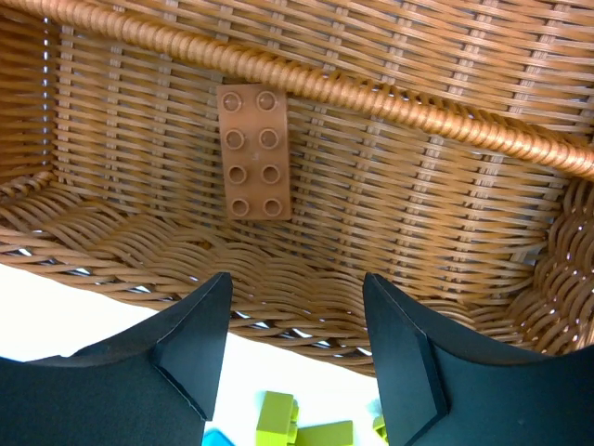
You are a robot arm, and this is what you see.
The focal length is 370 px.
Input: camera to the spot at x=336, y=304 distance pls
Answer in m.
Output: Approximately 0.179 m.
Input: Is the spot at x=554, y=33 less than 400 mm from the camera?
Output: Yes
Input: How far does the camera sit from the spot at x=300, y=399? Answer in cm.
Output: The camera is 23.9 cm from the spot at x=300, y=399.
